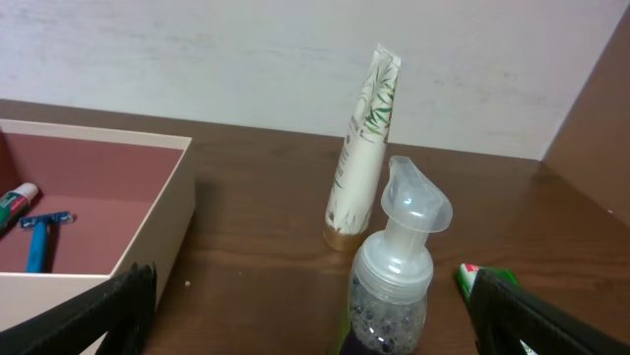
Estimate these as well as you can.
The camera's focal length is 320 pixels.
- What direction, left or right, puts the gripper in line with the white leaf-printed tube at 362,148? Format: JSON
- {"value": "right"}
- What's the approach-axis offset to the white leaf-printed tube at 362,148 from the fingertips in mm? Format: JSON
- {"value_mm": 202}
